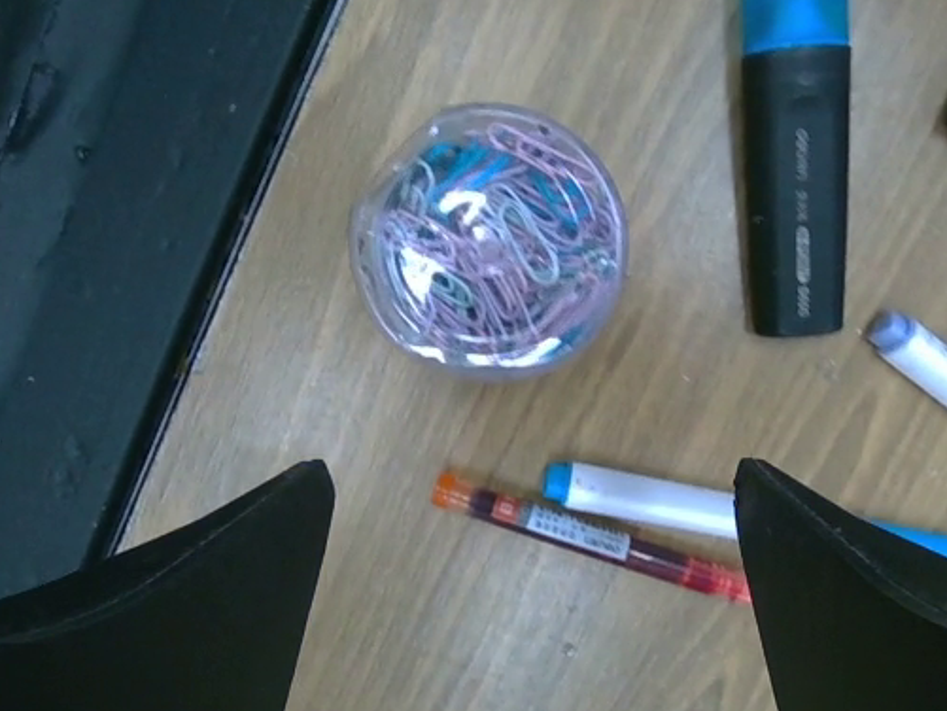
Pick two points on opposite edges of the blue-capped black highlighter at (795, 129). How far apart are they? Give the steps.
Actual size: about 2.6 cm
Edges: (743, 129), (847, 129)
Size in the image = 847 - 743 = 104 px
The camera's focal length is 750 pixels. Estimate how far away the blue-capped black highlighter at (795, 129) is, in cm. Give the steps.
Depth = focal length * actual size / size in the image = 750 * 2.6 / 104 = 18.8 cm
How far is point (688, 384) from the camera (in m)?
0.21
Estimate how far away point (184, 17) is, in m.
0.20
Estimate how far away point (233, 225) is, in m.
0.21
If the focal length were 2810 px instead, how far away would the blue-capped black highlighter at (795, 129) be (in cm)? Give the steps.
Depth = focal length * actual size / size in the image = 2810 * 2.6 / 104 = 70.2 cm
